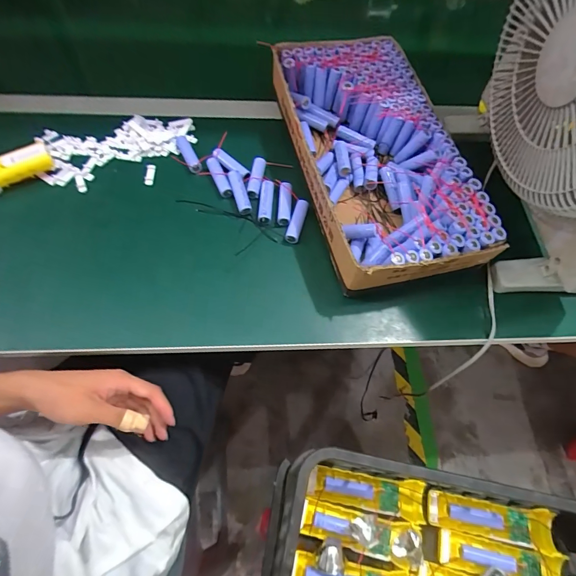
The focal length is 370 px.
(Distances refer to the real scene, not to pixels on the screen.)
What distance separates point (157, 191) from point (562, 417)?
4.228 feet

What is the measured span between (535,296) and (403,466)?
294 mm

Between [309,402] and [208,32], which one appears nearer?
[208,32]

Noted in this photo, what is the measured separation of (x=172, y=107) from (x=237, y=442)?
2.878 feet

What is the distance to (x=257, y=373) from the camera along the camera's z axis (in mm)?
1152

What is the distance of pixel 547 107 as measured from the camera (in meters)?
0.41

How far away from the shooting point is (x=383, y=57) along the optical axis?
0.58 meters

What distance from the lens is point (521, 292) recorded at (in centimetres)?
50.3

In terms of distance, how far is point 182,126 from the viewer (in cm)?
59.0

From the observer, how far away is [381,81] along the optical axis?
22.08 inches

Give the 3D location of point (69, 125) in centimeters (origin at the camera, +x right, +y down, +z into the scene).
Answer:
(-35.0, -26.1, 58.7)

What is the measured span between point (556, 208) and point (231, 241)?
394mm

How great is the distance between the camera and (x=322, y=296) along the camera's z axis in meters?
0.48

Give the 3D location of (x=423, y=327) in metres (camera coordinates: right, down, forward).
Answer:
(0.174, 0.050, 0.469)

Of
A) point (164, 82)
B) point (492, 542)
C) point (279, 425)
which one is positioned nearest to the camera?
point (492, 542)

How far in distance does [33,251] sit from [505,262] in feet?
2.11

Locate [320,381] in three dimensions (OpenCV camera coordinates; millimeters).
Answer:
(100, 290, 1132)

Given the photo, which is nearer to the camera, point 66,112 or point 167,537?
point 167,537

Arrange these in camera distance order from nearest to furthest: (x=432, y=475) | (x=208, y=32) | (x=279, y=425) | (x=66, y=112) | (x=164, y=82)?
(x=432, y=475), (x=66, y=112), (x=208, y=32), (x=164, y=82), (x=279, y=425)

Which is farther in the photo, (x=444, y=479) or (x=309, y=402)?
(x=309, y=402)

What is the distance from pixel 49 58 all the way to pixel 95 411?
3.087 feet

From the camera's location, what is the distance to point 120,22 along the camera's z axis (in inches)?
32.06

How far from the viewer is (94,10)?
0.82m
